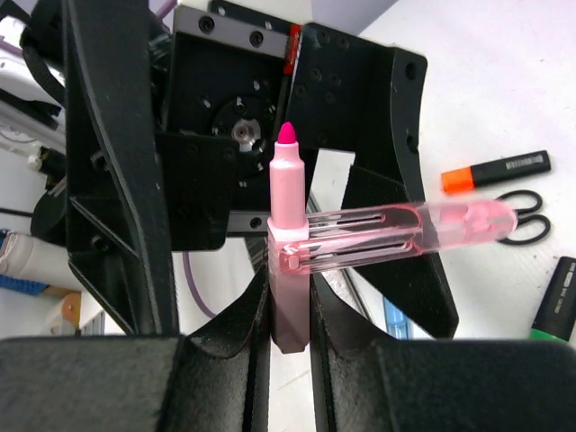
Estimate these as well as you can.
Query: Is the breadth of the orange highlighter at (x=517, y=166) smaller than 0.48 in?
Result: No
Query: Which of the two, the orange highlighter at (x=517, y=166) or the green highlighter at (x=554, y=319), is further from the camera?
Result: orange highlighter
